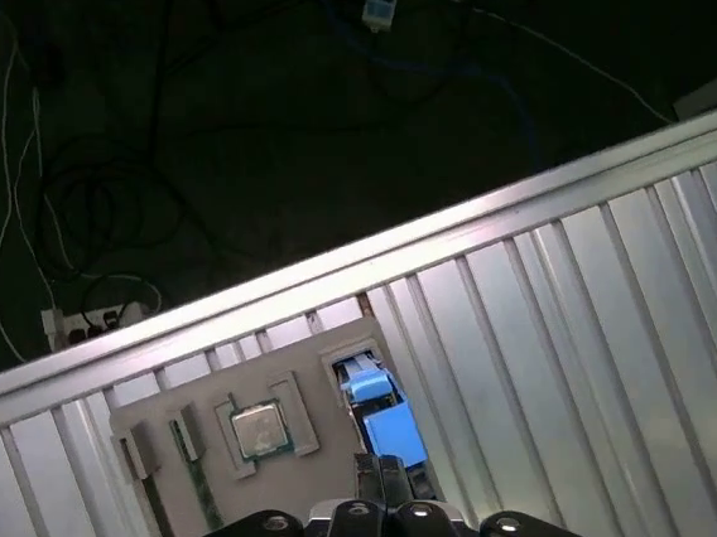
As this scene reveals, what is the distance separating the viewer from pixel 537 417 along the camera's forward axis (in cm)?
37.4

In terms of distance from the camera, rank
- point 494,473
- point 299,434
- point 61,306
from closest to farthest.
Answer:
1. point 299,434
2. point 494,473
3. point 61,306

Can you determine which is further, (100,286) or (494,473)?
(100,286)

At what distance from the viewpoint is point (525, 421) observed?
1.230ft

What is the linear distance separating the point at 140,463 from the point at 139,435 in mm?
19

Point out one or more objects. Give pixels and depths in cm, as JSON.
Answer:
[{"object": "silver processor chip", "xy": [256, 426], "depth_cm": 34.3}, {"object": "grey fixture plate", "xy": [323, 410], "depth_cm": 35.6}]

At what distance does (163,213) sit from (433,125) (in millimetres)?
690

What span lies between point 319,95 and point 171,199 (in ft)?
1.443

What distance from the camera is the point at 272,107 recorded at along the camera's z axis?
121.1cm

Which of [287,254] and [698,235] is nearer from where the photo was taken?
[698,235]

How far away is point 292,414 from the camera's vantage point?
1.141ft

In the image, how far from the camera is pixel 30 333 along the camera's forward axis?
1167 mm

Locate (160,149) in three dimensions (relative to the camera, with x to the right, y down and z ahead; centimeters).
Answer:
(-47.5, -28.7, 119.5)

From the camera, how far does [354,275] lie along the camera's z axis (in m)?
0.374

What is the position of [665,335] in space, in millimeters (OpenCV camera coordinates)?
(236, 52, 384)

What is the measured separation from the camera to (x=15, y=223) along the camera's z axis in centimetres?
118.1

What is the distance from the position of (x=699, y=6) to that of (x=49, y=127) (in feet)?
5.414

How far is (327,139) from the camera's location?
3.994ft
